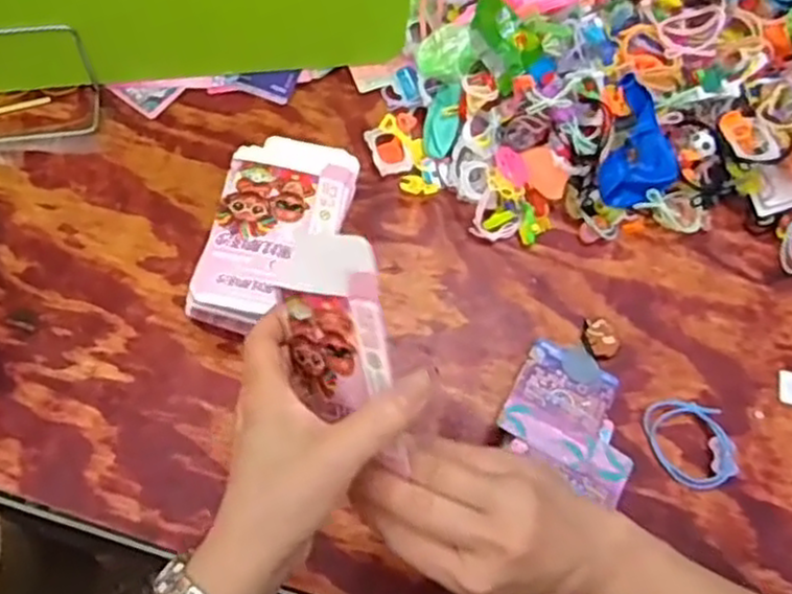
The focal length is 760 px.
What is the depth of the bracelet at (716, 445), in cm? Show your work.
Edges: (648, 445), (735, 445)
Actual size ≈ 5.8 cm
Size in the image = 735 − 648 = 87 px
Distance from the camera = focal length × actual size / size in the image = 760 × 5.8 / 87 = 50.7 cm
